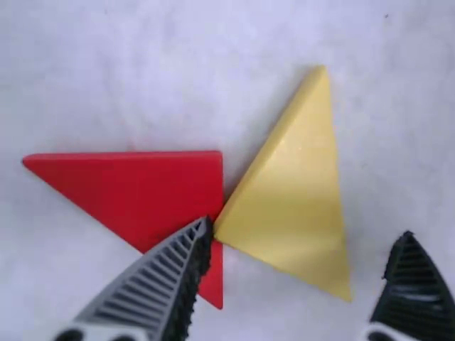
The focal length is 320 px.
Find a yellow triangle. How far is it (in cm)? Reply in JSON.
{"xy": [291, 206], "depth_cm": 11.5}
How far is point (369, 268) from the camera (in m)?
0.132
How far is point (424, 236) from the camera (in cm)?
12.8
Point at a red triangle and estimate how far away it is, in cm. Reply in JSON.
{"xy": [121, 192], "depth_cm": 11.4}
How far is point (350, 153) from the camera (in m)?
0.117
